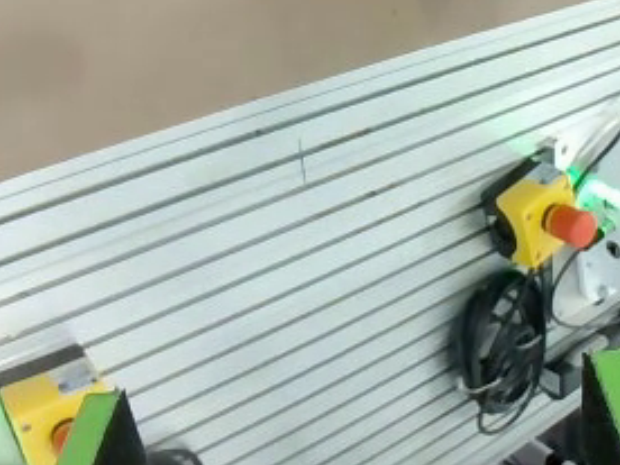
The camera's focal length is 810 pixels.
Q: How far does the spot at pixel (212,338) lie from the point of view of this shot?
A: I'd estimate 682mm.
Q: How far does the spot at pixel (10,174) lie from the point of view of this shot?
A: I'd estimate 395mm.
Q: How far does the spot at pixel (499,111) lie from the point of view of this shot?
A: I'd estimate 772mm.
Q: How far does the spot at pixel (407,46) lie from the point of view of this shot?
A: I'd estimate 506mm.
Q: How far does the spot at pixel (257,111) lie from the point of view of this shot?
A: I'd estimate 625mm.
Q: How far does the spot at pixel (409,367) lie from the point of view of this shot?
A: I'd estimate 837mm.
